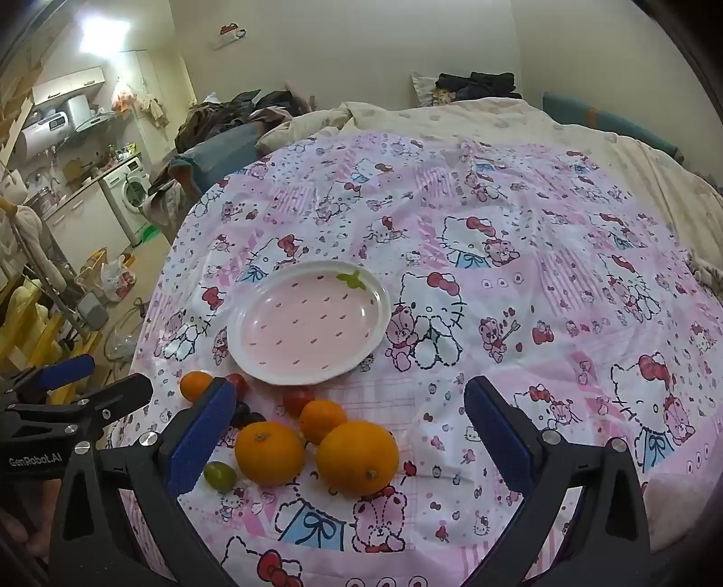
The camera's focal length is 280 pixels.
> If I'm looking through this camera, how far away is the surface at <342, 264>? I need it in mm. Reply in plain English.
About 384 mm.
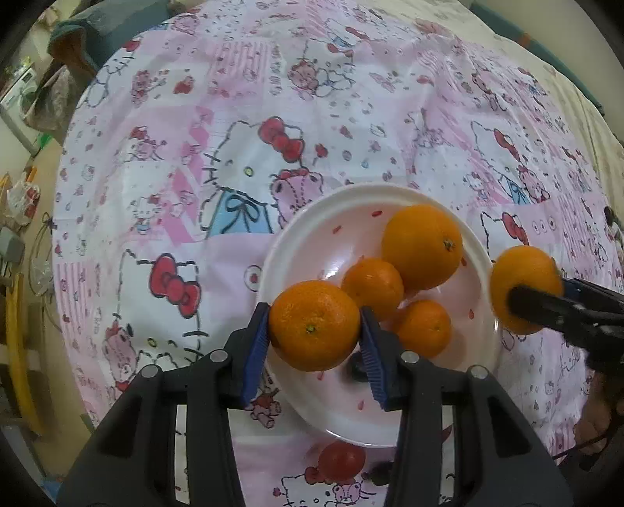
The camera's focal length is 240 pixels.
> If I'm looking through this camera, how far away is the surface at <436, 359>? I need it in mm. Reply in plain English.
About 161 mm.
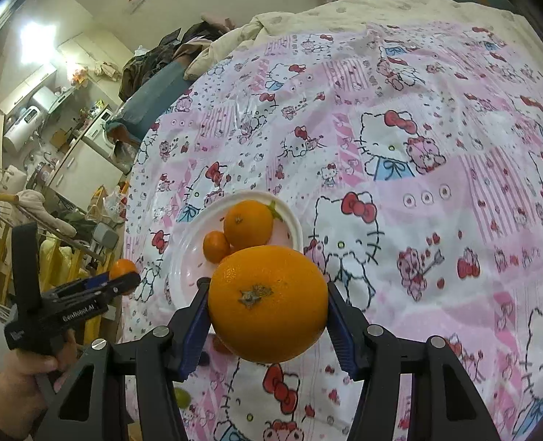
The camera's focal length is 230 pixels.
> If I'm looking through this camera, how far away is the surface at <209, 193>? I need it in mm. Reply in plain English.
About 384 mm.
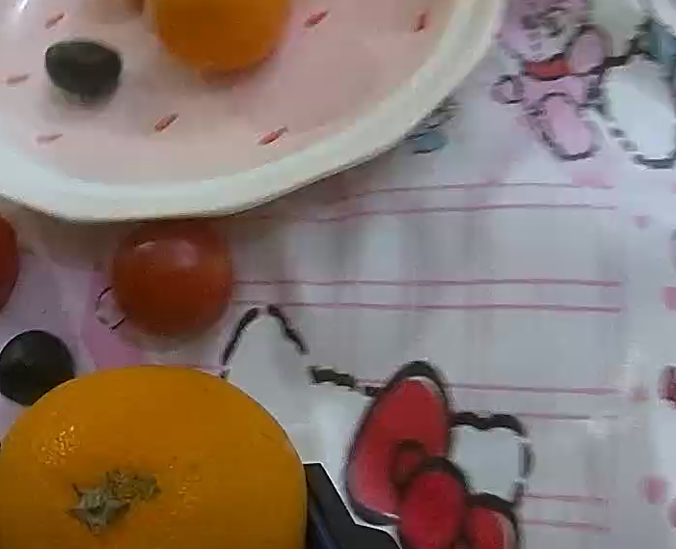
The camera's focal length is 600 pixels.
> If I'm looking through this camera, how far away is the surface at <9, 26>? I need it in mm. Reply in plain English.
About 190 mm.
